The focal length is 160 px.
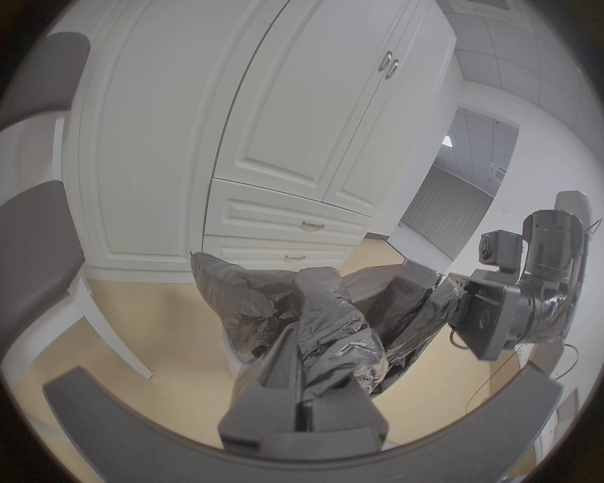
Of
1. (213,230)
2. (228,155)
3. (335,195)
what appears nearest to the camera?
(228,155)

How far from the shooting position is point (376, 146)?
22.55 inches

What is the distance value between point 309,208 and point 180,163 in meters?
0.439

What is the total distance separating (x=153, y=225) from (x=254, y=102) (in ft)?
1.461

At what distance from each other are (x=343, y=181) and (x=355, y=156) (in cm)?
11.0

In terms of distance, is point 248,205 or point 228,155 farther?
point 248,205

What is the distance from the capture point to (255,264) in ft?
2.216

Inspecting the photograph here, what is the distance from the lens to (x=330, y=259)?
916mm

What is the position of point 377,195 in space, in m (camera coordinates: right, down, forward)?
(0.389, -0.238, 0.763)

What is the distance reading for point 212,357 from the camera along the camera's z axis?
0.402 metres

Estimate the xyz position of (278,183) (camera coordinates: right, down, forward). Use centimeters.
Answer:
(-7.4, -18.7, 50.1)

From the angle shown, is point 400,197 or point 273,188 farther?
point 400,197

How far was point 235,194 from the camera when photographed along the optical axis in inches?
17.65

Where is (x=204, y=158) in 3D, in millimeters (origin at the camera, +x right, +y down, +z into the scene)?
(-251, -215, 355)

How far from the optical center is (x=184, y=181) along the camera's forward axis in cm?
36.3

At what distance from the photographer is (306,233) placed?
682 millimetres

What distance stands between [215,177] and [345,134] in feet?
1.455

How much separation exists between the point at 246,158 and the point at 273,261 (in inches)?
17.32

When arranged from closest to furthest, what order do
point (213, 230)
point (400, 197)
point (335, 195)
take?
point (213, 230), point (335, 195), point (400, 197)

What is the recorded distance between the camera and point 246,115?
1.103 feet

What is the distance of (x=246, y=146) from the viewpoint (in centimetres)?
38.9

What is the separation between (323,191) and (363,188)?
0.219 m

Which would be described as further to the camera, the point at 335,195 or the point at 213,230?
the point at 335,195
